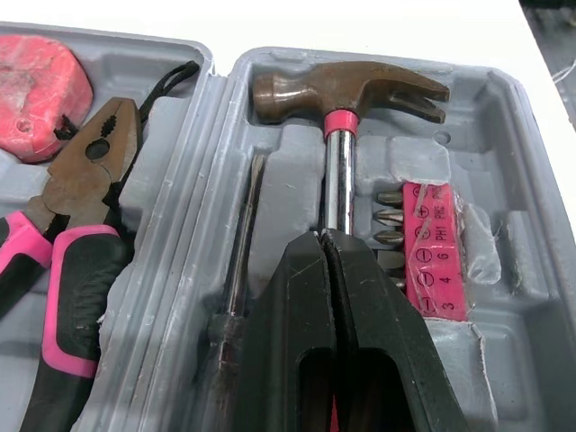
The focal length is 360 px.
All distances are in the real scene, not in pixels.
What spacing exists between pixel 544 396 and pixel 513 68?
146mm

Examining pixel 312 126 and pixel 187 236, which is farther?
pixel 312 126

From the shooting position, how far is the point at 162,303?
0.09 meters

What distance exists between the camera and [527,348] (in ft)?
0.33

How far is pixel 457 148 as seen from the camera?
5.27 inches

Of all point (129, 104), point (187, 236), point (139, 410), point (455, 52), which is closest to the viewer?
point (139, 410)

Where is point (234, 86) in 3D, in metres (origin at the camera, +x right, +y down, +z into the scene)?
(-0.021, -0.047, 0.132)

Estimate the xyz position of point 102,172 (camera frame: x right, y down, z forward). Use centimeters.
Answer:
(-6.1, -1.4, 11.5)

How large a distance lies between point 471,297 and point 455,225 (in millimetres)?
21

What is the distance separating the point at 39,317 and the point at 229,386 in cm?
6.2

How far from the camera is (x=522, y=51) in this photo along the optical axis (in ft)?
0.59

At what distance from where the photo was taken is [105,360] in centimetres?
8.5

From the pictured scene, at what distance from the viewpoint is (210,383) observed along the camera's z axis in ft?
0.30

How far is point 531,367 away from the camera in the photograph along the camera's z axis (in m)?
0.10

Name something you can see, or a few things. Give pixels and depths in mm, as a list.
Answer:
- hammer (351,90): 134 mm

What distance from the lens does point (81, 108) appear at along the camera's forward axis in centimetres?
14.3

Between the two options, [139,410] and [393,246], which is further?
[393,246]
